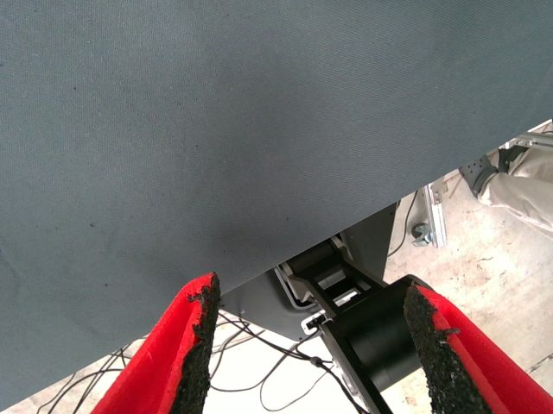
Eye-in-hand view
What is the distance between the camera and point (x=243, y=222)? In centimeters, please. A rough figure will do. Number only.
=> 20
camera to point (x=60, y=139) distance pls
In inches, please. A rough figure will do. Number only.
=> 6
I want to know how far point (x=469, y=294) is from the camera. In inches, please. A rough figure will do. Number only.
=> 62
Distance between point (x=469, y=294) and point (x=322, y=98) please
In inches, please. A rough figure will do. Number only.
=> 67
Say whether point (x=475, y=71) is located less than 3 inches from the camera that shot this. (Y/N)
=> N
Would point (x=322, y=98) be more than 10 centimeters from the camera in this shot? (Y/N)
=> Y
